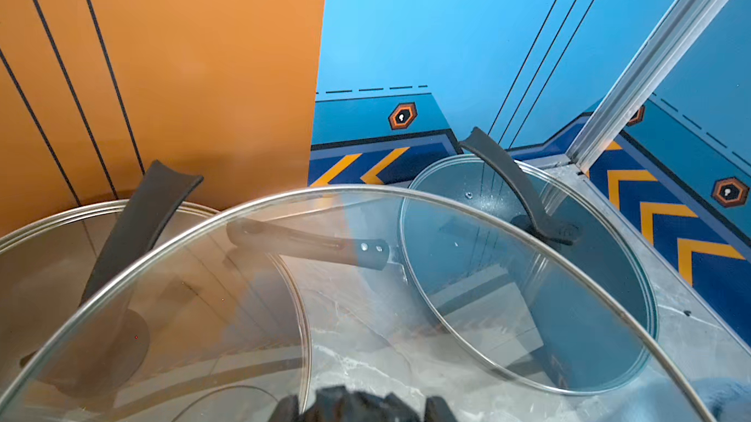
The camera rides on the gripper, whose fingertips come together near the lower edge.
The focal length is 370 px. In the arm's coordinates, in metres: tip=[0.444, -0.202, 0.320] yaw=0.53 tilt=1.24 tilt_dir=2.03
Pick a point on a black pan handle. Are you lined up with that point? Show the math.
Black pan handle: at (479, 143)
Where the gripper would land if it went straight down: (364, 417)
Offset right in the image: about 0.155 m
Offset up in the image: about 0.303 m
Image right, in the arm's axes = (cos(yaw), sin(yaw)) = (cos(0.53), sin(0.53)) = (0.863, 0.506)
Image up, in the arm's axes = (-sin(yaw), cos(yaw)) = (-0.506, 0.863)
Move = offset right * image right + offset up * image up = 0.155 * (0.863, 0.506) + 0.303 * (-0.506, 0.863) = (-0.020, 0.340) m
Goal = tip + move = (0.444, -0.202) + (-0.020, 0.340) = (0.424, 0.138) m
Distance to move = sqrt((-0.020)^2 + 0.340^2) = 0.341 m
Lined up (within 0.02 m)? 0.341 >= 0.02, so no
